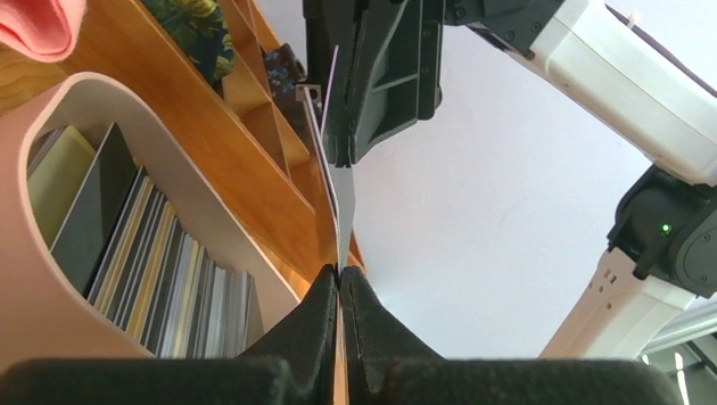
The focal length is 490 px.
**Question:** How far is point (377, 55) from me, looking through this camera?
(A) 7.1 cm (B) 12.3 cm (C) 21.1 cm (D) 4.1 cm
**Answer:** C

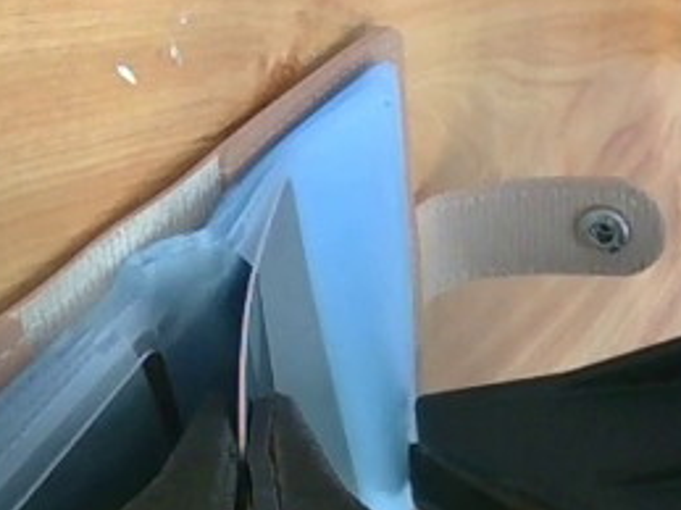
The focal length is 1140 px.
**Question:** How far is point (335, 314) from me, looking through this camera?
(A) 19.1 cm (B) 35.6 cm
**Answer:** A

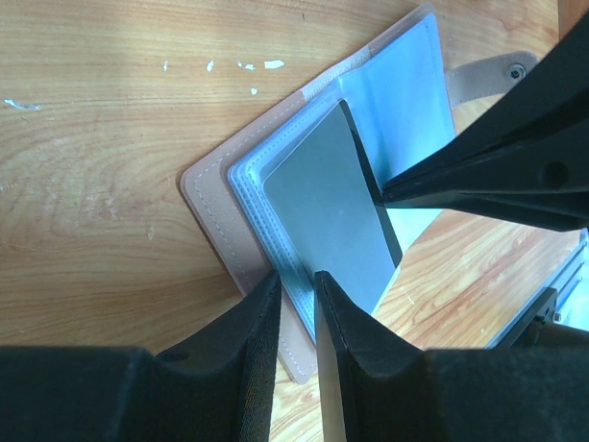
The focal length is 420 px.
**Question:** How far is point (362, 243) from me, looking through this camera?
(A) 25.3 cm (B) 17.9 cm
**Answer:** B

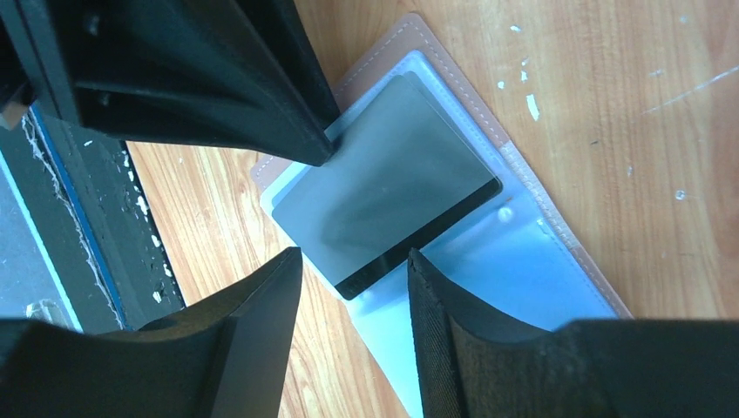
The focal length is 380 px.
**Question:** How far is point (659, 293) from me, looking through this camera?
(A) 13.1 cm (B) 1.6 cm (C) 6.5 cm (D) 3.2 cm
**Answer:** A

